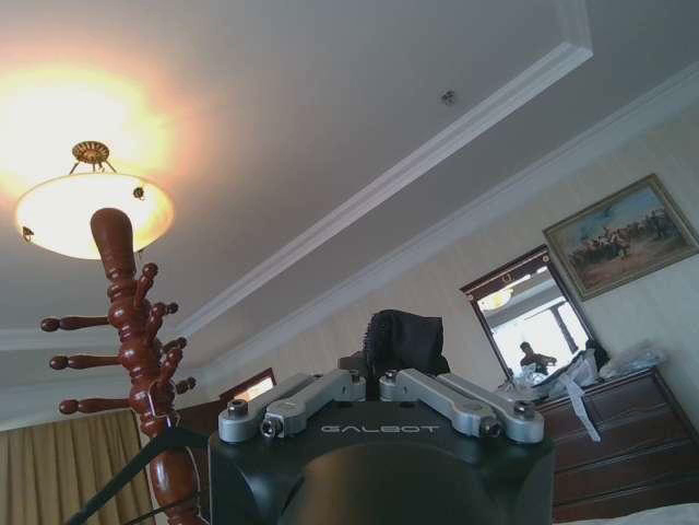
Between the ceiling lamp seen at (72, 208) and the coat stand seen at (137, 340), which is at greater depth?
The ceiling lamp
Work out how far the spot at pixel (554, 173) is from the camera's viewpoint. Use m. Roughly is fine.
3.3 meters
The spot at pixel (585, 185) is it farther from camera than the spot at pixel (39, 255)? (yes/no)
Yes
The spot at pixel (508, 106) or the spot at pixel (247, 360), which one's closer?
The spot at pixel (508, 106)
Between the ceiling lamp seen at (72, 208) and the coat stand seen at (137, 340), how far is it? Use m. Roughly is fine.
1.0 meters
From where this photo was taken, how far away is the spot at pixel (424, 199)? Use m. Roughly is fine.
3.3 meters
